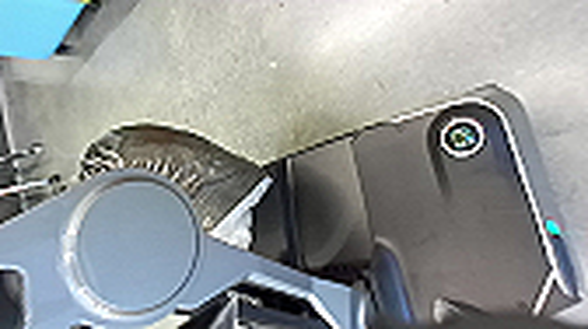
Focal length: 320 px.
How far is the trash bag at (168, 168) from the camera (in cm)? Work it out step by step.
Actual span ≈ 23.5 cm
Endpoints: (98, 142), (242, 196)
Span in the image = √((242 - 98)² + (196 - 142)²) = 154 px
Distance = focal length · actual span / span in the image = 320 · 23.5 / 154 = 48.8 cm
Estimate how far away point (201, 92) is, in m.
1.200
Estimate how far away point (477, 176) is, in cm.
43.6
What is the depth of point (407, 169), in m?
0.495
